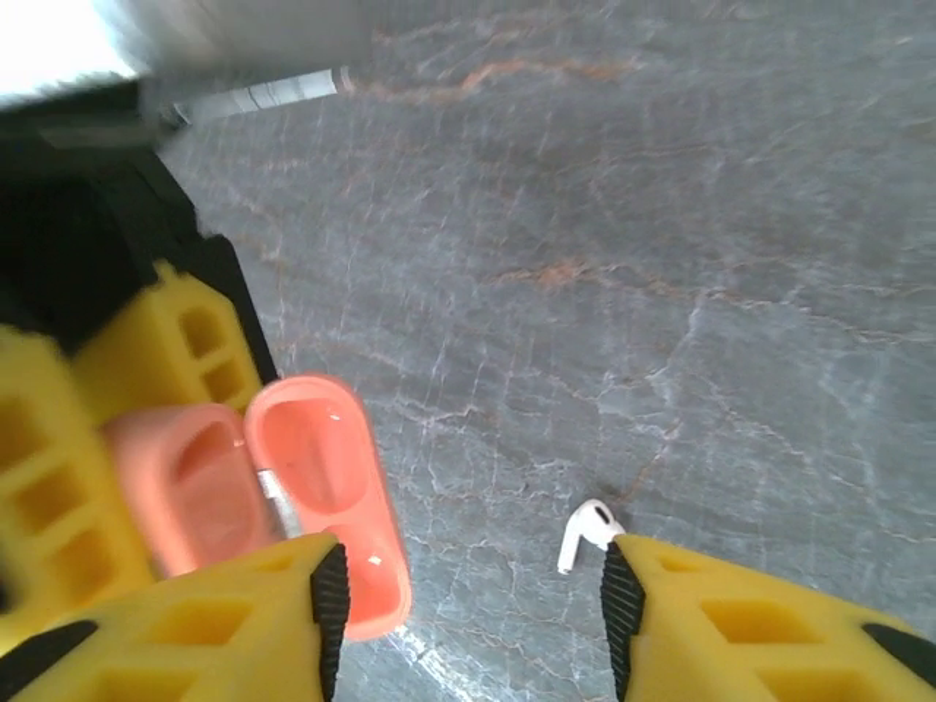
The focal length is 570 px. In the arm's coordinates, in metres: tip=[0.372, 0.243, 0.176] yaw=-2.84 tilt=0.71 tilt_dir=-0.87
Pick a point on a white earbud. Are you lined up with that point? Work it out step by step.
White earbud: pixel (593, 522)
Where the gripper would land if it went straight down: (592, 500)
Error right in the image ~ 0.000 m
Error up in the image ~ -0.009 m
Image right, in the arm's axes = (cos(yaw), sin(yaw)) = (cos(-2.84), sin(-2.84)) = (-0.955, -0.297)
Image up, in the arm's axes = (-sin(yaw), cos(yaw)) = (0.297, -0.955)
Move = error right * image right + error up * image up = 0.000 * (-0.955, -0.297) + (-0.009) * (0.297, -0.955) = (-0.003, 0.009) m
New position = tip + move = (0.372, 0.243) + (-0.003, 0.009) = (0.369, 0.252) m
Length of the move = sqrt((-0.003)**2 + 0.009**2) = 0.009 m
Lined up (within 0.02 m)? 0.009 < 0.02, so yes
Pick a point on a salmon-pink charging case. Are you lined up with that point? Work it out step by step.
Salmon-pink charging case: pixel (307, 427)
Where the gripper would land if it went straight down: (592, 500)
Error right in the image ~ -0.033 m
Error up in the image ~ 0.023 m
Image right, in the arm's axes = (cos(yaw), sin(yaw)) = (cos(-2.84), sin(-2.84)) = (-0.955, -0.297)
Image up, in the arm's axes = (-sin(yaw), cos(yaw)) = (0.297, -0.955)
Move = error right * image right + error up * image up = -0.033 * (-0.955, -0.297) + 0.023 * (0.297, -0.955) = (0.038, -0.012) m
New position = tip + move = (0.372, 0.243) + (0.038, -0.012) = (0.410, 0.231) m
Length of the move = sqrt(0.038**2 + (-0.012)**2) = 0.040 m
Lined up (within 0.02 m)? 0.040 >= 0.02, so no
